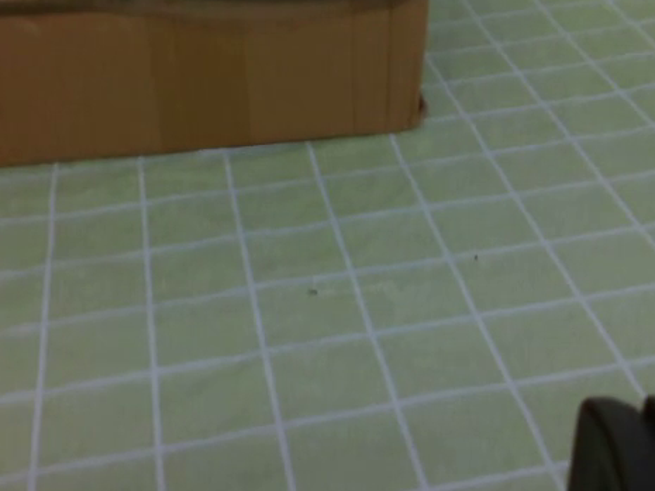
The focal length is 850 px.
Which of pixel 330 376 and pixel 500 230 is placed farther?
pixel 500 230

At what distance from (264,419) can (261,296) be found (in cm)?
7.4

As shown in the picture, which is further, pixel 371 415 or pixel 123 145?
pixel 123 145

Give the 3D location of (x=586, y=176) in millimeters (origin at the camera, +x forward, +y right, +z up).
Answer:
(483, 144, 39)

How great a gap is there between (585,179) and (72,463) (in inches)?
12.11

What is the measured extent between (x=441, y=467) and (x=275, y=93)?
242mm

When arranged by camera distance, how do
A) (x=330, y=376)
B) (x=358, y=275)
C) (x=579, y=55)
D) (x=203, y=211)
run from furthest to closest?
1. (x=579, y=55)
2. (x=203, y=211)
3. (x=358, y=275)
4. (x=330, y=376)

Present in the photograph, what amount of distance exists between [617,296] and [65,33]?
0.308m

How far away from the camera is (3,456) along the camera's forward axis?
13.56 inches

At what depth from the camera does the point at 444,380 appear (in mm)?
370

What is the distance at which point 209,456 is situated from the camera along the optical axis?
13.47 inches

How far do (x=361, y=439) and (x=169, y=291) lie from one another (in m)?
0.127

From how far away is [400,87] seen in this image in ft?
1.628

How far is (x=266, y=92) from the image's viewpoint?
0.486 meters

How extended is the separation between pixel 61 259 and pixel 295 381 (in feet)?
0.489

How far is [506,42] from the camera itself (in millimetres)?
606

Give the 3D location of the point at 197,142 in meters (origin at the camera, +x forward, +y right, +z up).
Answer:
(0.505, -0.077, 0.061)

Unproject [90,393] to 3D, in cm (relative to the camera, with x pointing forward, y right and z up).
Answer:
(36.8, -10.2, -6.4)

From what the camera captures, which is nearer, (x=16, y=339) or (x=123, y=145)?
(x=16, y=339)

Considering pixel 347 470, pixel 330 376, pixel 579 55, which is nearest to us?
pixel 347 470

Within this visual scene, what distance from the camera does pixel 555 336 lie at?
0.388 m

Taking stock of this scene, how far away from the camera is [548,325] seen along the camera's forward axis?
394 mm

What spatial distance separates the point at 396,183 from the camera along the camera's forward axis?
18.90 inches
